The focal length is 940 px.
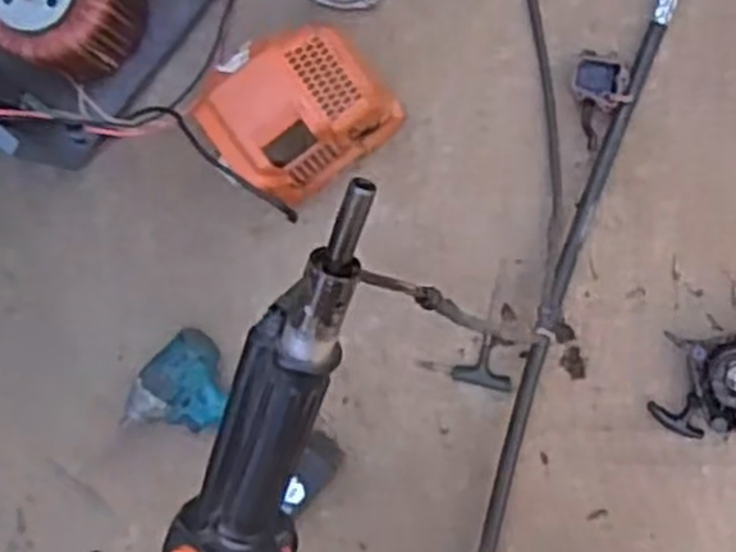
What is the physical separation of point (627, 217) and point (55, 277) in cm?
68.0

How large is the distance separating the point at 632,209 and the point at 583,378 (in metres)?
0.207

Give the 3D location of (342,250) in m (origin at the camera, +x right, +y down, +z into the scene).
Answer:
(-0.010, -0.012, 0.433)

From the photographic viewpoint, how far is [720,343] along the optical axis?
1045 millimetres

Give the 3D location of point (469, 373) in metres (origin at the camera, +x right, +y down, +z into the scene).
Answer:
(0.122, 0.115, 1.102)

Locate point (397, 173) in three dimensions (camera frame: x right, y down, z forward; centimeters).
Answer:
(3.8, -12.0, 110.0)

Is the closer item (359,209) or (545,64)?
(359,209)

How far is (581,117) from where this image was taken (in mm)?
1056

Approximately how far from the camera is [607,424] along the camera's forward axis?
1083mm

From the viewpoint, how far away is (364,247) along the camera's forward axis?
43.86 inches

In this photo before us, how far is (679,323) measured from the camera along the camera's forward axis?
3.518 feet

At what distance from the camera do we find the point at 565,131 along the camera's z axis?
1.067 metres

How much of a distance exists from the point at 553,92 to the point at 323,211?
11.86 inches

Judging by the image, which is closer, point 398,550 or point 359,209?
point 359,209

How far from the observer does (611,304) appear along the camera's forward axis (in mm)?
1080

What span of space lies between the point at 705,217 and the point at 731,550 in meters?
0.388

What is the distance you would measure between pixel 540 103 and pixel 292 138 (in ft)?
0.946

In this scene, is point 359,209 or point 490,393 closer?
point 359,209

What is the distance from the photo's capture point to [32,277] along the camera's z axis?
1.145 m

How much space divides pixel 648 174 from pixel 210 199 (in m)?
0.515

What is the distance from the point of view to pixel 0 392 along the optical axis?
1.161 metres
